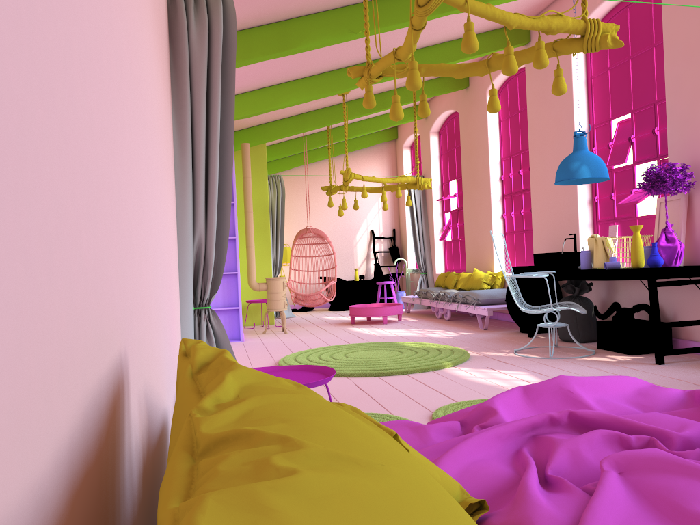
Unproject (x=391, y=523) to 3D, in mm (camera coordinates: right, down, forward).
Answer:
(42, 257, 612)

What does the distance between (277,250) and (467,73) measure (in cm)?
761

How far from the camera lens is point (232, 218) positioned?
8307mm

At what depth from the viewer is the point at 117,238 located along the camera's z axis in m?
1.31

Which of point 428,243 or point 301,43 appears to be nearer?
point 301,43

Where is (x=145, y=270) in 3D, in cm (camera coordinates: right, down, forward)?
(-61, 0, 181)

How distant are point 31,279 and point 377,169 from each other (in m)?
13.7

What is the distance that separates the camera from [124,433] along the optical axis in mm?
1268

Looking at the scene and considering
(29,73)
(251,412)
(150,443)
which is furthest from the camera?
(150,443)

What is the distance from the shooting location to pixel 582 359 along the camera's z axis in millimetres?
5515

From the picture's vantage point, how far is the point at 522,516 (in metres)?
1.33

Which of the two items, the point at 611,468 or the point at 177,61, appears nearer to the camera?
the point at 611,468

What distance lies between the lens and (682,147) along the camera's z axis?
563 centimetres

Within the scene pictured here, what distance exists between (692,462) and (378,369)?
149 inches

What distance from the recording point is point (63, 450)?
78 cm

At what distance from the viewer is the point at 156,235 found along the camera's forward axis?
2.22 m

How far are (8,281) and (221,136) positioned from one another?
3204 mm

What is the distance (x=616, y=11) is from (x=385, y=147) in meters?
7.76

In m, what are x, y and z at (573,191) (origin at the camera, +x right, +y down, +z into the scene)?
(2.71, -0.94, 7.37)

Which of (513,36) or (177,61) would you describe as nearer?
(177,61)

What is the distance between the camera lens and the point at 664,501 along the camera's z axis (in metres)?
1.41

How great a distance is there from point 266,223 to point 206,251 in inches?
270

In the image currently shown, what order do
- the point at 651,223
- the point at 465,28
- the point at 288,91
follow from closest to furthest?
the point at 465,28 < the point at 651,223 < the point at 288,91
